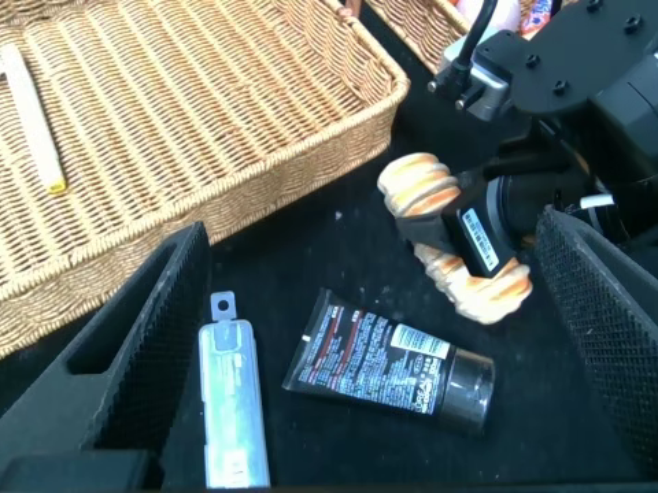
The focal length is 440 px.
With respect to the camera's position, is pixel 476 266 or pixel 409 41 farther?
pixel 409 41

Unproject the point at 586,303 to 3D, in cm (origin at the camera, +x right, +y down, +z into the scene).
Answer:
(5.7, 1.3, 9.6)

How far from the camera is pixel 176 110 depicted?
38.4 cm

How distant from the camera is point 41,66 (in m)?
0.394

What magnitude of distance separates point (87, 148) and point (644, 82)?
37.3 centimetres

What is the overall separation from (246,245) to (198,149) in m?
0.095

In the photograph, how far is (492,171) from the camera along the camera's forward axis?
25.7 centimetres

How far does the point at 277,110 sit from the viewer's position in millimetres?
395

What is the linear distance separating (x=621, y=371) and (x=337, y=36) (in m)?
0.365

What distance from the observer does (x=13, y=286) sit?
247mm

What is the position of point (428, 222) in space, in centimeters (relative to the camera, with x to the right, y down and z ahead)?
(6.6, -1.6, 29.0)

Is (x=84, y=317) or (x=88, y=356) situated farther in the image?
(x=84, y=317)

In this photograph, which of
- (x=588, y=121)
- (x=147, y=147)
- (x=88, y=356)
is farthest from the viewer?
(x=147, y=147)

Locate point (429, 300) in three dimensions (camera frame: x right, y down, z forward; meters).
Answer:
(0.077, 0.041, 0.335)

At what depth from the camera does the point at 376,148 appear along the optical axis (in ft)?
1.262

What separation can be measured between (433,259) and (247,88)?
0.231m

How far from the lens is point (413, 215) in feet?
1.072

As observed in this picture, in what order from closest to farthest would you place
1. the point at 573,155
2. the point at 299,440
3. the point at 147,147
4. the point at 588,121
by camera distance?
the point at 588,121 < the point at 573,155 < the point at 299,440 < the point at 147,147

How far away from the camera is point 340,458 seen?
28.3 centimetres

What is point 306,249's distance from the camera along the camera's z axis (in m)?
0.346

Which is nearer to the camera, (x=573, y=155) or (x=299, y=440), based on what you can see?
(x=573, y=155)

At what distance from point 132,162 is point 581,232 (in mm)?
342

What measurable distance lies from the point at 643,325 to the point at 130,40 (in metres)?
0.463
